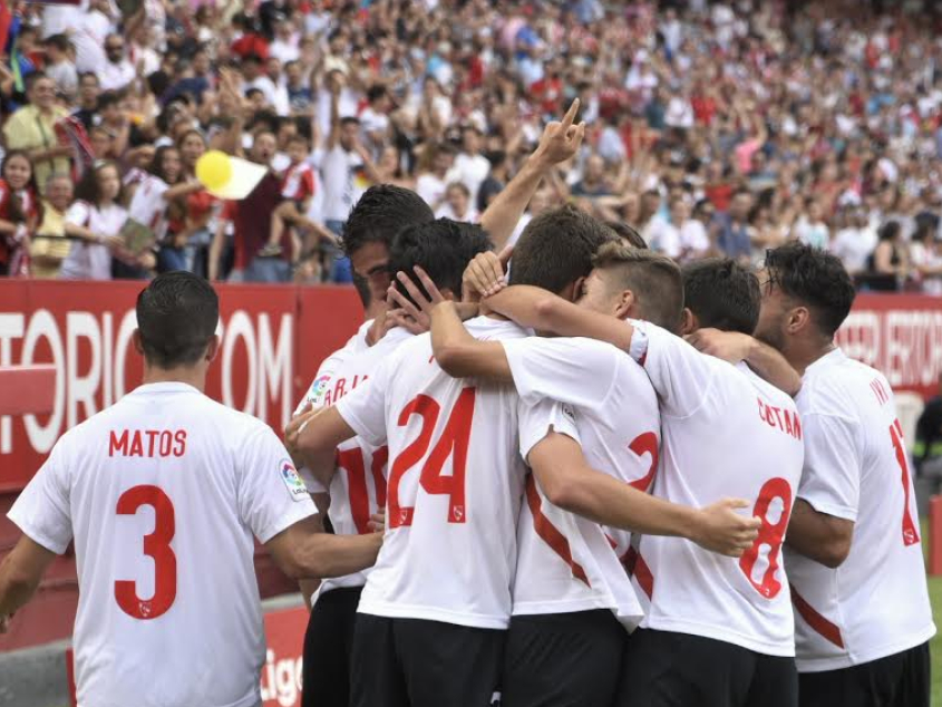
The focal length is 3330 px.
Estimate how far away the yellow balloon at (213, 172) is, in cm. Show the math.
Edge pixels: (210, 149), (210, 190)
Actual size ~ 29.1 cm
Apparent size = 190 - 149 = 41 px
Distance = focal length * actual size / apparent size = 3330 * 29.1 / 41 = 2363.5 cm
